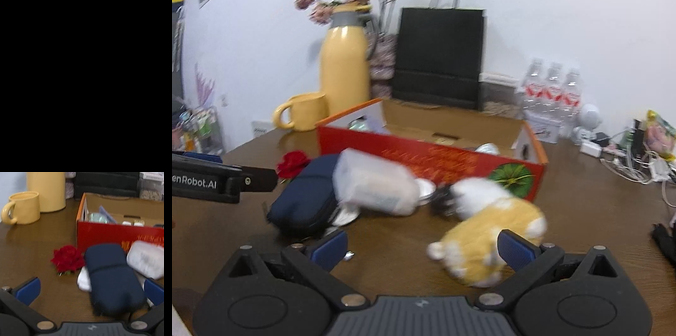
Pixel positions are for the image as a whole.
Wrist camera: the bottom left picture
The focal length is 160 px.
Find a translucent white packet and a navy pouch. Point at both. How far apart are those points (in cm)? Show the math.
Translucent white packet: at (151, 261), depth ~ 22.3 cm
Navy pouch: at (112, 279), depth ~ 21.9 cm
Offset across the image ~ 6.4 cm
Depth offset = 22.3 - 21.9 = 0.4 cm
Distance = sqrt(offset across the image**2 + depth offset**2) = sqrt(6.4**2 + 0.4**2) = 6.4 cm
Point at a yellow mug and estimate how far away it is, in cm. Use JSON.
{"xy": [23, 211], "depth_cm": 41.3}
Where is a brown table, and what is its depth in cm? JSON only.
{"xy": [7, 253], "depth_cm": 30.8}
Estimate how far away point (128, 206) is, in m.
0.50
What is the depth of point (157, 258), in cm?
22.2
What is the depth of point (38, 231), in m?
0.40
